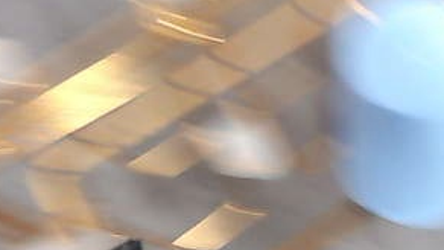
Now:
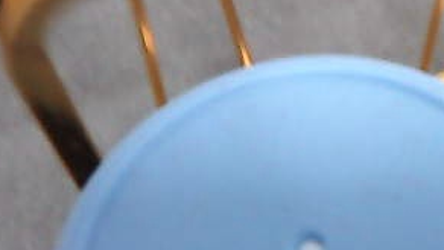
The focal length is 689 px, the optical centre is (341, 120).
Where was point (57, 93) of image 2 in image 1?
moved
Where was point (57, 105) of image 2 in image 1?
moved
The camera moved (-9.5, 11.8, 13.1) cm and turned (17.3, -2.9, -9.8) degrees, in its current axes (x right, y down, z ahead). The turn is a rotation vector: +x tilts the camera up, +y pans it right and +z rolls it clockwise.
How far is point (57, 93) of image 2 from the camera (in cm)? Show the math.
Same point in image 1: it moved, so can't triangulate
Estimated depth ≈ 9.9 cm
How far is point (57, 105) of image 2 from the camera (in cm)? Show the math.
Same point in image 1: it moved, so can't triangulate
Estimated depth ≈ 10.0 cm
